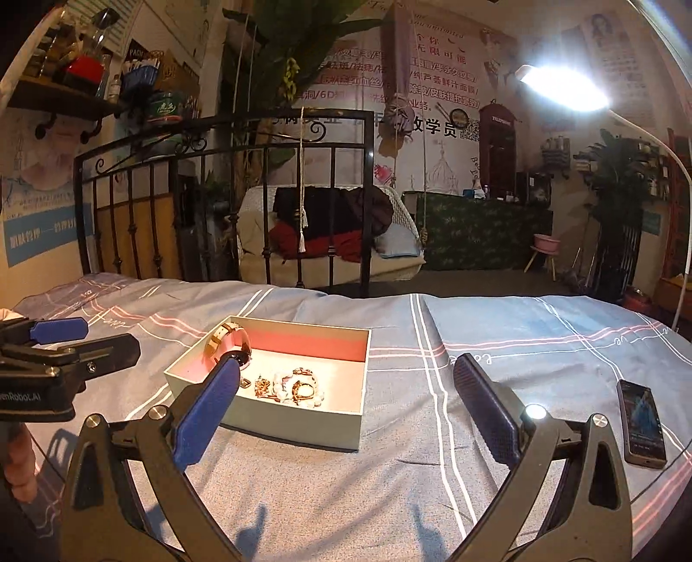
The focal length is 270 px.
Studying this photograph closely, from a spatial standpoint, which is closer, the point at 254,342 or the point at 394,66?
the point at 254,342

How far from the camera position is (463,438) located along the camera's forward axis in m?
0.205

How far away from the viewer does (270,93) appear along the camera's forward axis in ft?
5.184

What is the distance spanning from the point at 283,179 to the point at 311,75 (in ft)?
3.572

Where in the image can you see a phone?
(640, 426)

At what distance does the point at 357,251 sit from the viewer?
143.9 cm

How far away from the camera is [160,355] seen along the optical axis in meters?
0.300

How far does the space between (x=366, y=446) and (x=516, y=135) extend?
12.039 ft

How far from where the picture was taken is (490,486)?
14.1 cm

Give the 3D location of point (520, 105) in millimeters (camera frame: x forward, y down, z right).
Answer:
(2356, -2279, 2297)

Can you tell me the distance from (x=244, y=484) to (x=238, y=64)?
2692 millimetres

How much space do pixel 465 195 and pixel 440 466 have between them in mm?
2839

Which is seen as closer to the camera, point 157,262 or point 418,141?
point 157,262

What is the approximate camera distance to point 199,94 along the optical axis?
1714mm

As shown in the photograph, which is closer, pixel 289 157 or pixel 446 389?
pixel 446 389

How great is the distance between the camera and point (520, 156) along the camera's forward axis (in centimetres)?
253.5

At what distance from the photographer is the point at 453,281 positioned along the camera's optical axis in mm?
2170

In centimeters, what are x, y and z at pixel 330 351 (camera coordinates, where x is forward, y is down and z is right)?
(34.0, 9.4, -1.9)
